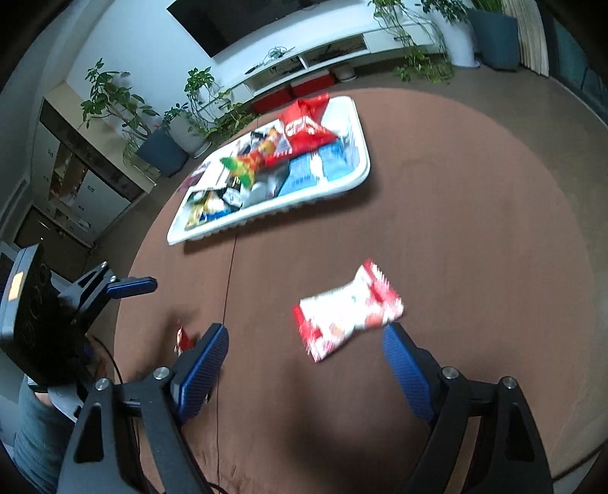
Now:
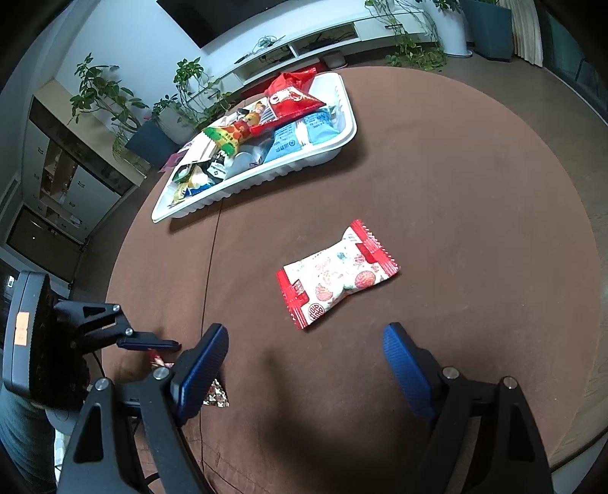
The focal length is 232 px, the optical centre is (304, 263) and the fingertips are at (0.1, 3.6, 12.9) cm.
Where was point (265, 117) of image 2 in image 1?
[280, 148]
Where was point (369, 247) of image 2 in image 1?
[378, 289]
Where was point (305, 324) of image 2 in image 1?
[319, 357]
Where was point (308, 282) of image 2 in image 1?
[322, 320]
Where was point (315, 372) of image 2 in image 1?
[327, 396]
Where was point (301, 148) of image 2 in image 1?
[316, 184]
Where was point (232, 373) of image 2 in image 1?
[250, 394]
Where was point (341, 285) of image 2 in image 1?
[352, 325]
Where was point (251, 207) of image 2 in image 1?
[266, 236]
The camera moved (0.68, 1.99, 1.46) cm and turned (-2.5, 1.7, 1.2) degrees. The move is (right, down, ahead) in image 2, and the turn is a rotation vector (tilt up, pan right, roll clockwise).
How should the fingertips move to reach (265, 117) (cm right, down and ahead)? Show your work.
Same point in image 1: (280, 148)
Lens distortion: too large to triangulate
Depth by eye ~ 19.4 cm
Right of the camera ~ -3.9 cm
Down from the camera ~ -14.4 cm
From the fingertips = (right, down, depth) - fingertips = (-3.9, -14.4, 19.4) - (0.1, 3.6, 12.9) = (-4.0, -18.0, 6.5) cm
Is that point where the fingertips would close? no
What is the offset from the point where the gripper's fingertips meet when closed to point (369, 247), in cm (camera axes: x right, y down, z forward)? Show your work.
Same point in image 1: (378, 289)
Lens distortion: small
With the camera's turn undone = (378, 289) rotated by (2.5, -1.7, -1.2) degrees = (371, 277)
Disparity in y = 277 - 247 = 30 px
Pixels from centre = 277 - 263 = 14 px
Depth = (focal length * move down - pixels from centre * move ahead) / disparity = (232 * 1.99 - 14 * 1.46) / 30 = (461.68 - 20.44) / 30 = 441.24 / 30 = 14.7 cm
Right of the camera = (x - centre x) * depth / focal length = (369 - 304) * 14.7 / 232 = 4.1 cm
Down from the camera = (y - centre y) * depth / focal length = (247 - 263) * 14.7 / 232 = -1.0 cm
From the fingertips = (right, down, depth) - fingertips = (4.1, -1.0, 14.7) - (0.1, 3.6, 12.9) = (4.0, -4.6, 1.8) cm
Is that point where the fingertips would close? no
